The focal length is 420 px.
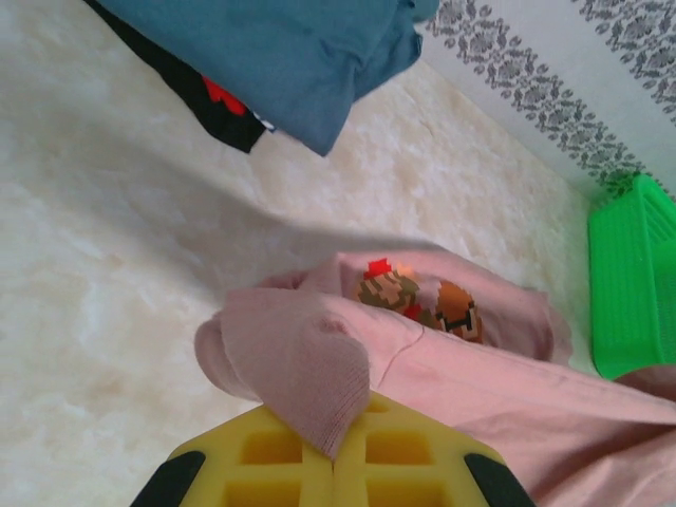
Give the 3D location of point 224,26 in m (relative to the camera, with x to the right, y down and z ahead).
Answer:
(-0.070, -0.151, 0.271)

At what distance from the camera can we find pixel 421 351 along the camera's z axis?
0.256 metres

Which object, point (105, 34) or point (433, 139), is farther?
point (433, 139)

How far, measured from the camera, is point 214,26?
26.8cm

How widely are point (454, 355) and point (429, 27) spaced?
1.497ft

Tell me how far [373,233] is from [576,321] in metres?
0.385

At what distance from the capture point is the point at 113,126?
0.308 metres

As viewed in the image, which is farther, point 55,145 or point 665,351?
point 665,351

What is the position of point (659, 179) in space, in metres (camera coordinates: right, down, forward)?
(0.550, -0.131, 0.687)

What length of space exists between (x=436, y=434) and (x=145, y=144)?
0.318 metres

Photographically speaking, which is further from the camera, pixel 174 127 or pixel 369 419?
pixel 174 127

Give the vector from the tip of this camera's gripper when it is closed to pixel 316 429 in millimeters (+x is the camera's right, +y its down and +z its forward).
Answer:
(-3, -5, -23)

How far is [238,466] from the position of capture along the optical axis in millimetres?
62

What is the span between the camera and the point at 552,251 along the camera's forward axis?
0.629 metres

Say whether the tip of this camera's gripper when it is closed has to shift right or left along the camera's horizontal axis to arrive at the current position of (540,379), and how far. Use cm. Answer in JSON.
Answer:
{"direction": "right", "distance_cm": 14.0}

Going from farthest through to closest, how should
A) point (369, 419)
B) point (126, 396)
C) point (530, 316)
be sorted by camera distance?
point (530, 316), point (126, 396), point (369, 419)

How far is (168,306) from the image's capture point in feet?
0.962

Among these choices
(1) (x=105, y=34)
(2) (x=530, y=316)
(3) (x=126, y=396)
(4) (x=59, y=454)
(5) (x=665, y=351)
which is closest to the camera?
(4) (x=59, y=454)

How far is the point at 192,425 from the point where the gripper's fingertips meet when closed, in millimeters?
222

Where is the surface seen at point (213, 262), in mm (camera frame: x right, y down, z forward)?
(-91, 4, 322)

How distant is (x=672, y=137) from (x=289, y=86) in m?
0.629

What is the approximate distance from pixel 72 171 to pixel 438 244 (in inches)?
14.35

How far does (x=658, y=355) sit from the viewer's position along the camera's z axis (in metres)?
0.506

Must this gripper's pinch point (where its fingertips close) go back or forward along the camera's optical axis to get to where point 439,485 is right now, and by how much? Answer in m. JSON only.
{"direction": "back", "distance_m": 0.035}

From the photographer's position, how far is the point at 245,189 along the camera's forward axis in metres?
0.357

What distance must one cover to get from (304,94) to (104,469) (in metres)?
0.279

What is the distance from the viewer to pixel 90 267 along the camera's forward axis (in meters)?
0.273
